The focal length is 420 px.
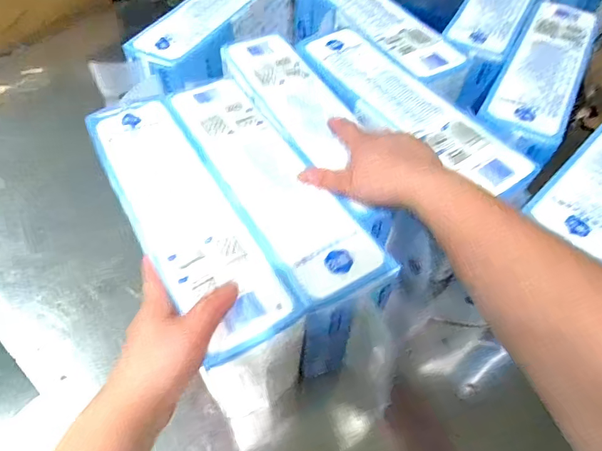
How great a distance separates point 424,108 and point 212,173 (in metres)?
0.248

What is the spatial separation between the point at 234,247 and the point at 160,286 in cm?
6.6

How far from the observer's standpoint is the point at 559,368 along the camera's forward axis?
26.0 cm

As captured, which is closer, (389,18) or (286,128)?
(286,128)

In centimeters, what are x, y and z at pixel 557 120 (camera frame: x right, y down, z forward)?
(27.7, -11.3, 46.2)

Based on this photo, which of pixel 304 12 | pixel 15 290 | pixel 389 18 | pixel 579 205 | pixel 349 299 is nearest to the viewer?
pixel 349 299

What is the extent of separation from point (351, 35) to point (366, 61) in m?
0.058

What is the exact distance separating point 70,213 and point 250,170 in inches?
11.64

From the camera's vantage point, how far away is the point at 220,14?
57.7 centimetres

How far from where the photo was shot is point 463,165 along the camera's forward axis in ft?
1.404

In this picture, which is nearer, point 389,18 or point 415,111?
point 415,111

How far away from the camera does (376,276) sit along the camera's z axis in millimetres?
342

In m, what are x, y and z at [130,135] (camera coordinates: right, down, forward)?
(-0.178, -0.094, 0.440)

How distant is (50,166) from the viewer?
596mm

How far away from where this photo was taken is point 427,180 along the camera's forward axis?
1.126 ft

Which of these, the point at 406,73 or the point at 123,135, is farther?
the point at 406,73

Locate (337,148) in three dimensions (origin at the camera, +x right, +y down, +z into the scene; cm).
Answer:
(3.7, -7.8, 43.0)

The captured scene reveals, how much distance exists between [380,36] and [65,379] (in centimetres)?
55.6

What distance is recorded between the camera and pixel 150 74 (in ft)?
1.694

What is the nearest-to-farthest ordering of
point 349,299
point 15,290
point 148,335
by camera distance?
point 148,335 < point 349,299 < point 15,290

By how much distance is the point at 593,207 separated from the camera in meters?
0.396

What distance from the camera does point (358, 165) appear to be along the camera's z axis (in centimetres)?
38.6

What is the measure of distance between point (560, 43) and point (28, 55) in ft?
2.833
